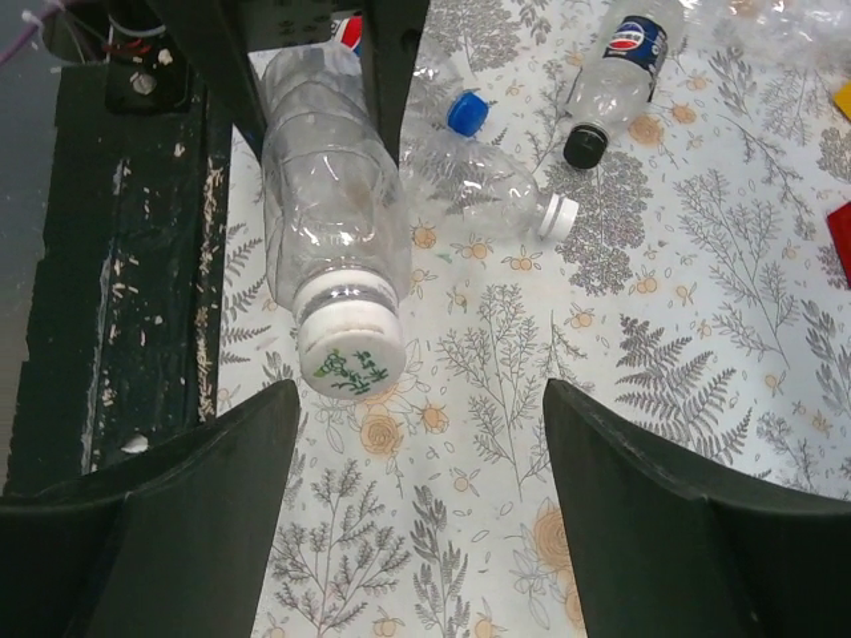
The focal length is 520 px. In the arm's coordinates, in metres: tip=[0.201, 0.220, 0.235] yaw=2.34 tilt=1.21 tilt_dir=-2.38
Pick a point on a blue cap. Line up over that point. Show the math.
Blue cap: at (468, 113)
Where the gripper would land: (417, 460)
Offset right in the image ~ 0.036 m
Offset up in the image ~ 0.248 m
Image right, in the arm's axes = (cos(yaw), sin(yaw)) = (cos(2.34), sin(2.34)) = (-0.696, 0.718)
Image up, in the arm's axes = (-sin(yaw), cos(yaw)) = (-0.718, -0.696)
Move = offset right * image right + offset up * image up = 0.036 * (-0.696, 0.718) + 0.248 * (-0.718, -0.696) = (-0.203, -0.147) m
Goal = tip + move = (0.201, 0.220) + (-0.203, -0.147) = (-0.002, 0.073) m
Distance to move = sqrt((-0.203)**2 + (-0.147)**2) = 0.251 m
Lined up before moving (within 0.02 m)? 0.251 >= 0.02, so no
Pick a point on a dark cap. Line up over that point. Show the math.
Dark cap: at (587, 142)
Where the gripper would land: (417, 460)
Offset right in the image ~ 0.126 m
Offset up in the image ~ 0.229 m
Image right, in the arm's axes = (cos(yaw), sin(yaw)) = (cos(2.34), sin(2.34)) = (-0.696, 0.718)
Image up, in the arm's axes = (-sin(yaw), cos(yaw)) = (-0.718, -0.696)
Move = offset right * image right + offset up * image up = 0.126 * (-0.696, 0.718) + 0.229 * (-0.718, -0.696) = (-0.252, -0.069) m
Goal = tip + move = (0.201, 0.220) + (-0.252, -0.069) = (-0.051, 0.151) m
Distance to move = sqrt((-0.252)**2 + (-0.069)**2) = 0.261 m
Lined up before moving (within 0.02 m)? 0.261 >= 0.02, so no
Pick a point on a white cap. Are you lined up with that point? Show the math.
White cap: at (560, 218)
Where the gripper would land: (417, 460)
Offset right in the image ~ 0.097 m
Offset up in the image ~ 0.159 m
Image right, in the arm's axes = (cos(yaw), sin(yaw)) = (cos(2.34), sin(2.34)) = (-0.696, 0.718)
Image up, in the arm's axes = (-sin(yaw), cos(yaw)) = (-0.718, -0.696)
Move = offset right * image right + offset up * image up = 0.097 * (-0.696, 0.718) + 0.159 * (-0.718, -0.696) = (-0.182, -0.041) m
Goal = tip + move = (0.201, 0.220) + (-0.182, -0.041) = (0.019, 0.179) m
Distance to move = sqrt((-0.182)**2 + (-0.041)**2) = 0.187 m
Lined up (within 0.02 m)? 0.187 >= 0.02, so no
